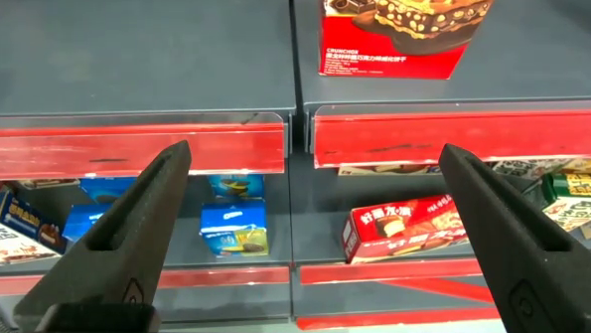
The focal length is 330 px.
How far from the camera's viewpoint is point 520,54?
25.0 centimetres

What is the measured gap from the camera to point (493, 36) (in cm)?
26.0

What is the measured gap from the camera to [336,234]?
0.602 m

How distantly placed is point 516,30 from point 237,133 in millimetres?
245

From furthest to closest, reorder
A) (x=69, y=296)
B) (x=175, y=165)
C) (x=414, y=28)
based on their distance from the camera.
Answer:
1. (x=414, y=28)
2. (x=175, y=165)
3. (x=69, y=296)

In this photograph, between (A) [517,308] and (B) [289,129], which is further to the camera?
(B) [289,129]

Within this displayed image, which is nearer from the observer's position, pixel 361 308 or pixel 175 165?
pixel 175 165

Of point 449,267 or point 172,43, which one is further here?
point 449,267

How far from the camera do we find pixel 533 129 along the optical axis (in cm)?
23.2

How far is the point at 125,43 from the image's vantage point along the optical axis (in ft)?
0.834

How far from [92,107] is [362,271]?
504 mm

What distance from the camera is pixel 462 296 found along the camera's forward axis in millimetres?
914

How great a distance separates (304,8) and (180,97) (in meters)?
0.137

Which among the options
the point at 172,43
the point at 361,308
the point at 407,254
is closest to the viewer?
the point at 172,43

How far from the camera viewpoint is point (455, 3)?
0.610 feet

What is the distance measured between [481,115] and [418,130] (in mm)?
45

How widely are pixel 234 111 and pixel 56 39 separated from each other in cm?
16.8

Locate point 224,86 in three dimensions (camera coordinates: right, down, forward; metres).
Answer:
(-0.051, -0.058, 0.233)

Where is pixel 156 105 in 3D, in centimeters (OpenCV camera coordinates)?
(-9.7, -4.2, 22.3)

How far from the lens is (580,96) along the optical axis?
22.7 centimetres

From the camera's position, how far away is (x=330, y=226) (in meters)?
0.609

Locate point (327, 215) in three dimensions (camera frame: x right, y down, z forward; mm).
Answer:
(60, 93, 620)

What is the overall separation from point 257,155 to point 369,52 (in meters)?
0.105
